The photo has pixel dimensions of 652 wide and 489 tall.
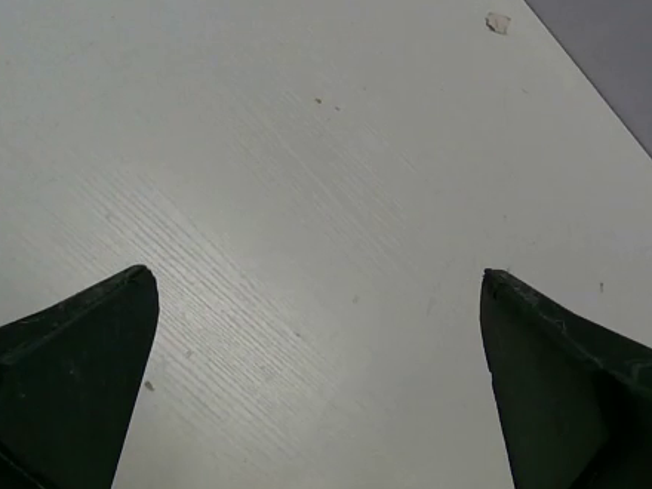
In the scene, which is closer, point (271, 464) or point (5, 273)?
point (5, 273)

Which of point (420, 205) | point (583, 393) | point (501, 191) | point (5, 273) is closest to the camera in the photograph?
point (583, 393)

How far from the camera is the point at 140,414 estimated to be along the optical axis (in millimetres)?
351

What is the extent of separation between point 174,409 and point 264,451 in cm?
6.5

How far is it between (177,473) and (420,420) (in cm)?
17.6

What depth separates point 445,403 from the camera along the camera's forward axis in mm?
443

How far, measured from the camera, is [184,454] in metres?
0.36

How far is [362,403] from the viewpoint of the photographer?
16.31 inches

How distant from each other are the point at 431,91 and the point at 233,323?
259 mm

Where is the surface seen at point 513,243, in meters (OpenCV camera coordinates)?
(0.162, -0.001, 0.500)

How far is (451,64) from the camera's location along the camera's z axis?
1.653 ft

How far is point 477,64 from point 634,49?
15.6 centimetres

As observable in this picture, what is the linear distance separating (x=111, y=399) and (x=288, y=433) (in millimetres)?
281

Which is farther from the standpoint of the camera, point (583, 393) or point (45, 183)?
point (45, 183)

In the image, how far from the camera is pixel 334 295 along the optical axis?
1.374ft

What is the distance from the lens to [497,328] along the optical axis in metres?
0.13

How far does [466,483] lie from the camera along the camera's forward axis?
440mm

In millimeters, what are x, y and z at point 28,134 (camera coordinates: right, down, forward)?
(-179, -67, 349)

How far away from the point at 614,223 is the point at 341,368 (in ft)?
1.07

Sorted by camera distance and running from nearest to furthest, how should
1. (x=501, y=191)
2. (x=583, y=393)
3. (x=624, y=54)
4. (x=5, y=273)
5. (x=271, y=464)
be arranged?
1. (x=583, y=393)
2. (x=5, y=273)
3. (x=271, y=464)
4. (x=501, y=191)
5. (x=624, y=54)

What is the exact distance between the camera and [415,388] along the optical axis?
1.425 feet

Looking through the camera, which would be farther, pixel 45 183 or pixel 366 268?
pixel 366 268

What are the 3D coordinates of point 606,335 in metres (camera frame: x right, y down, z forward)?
(0.047, 0.015, 0.097)
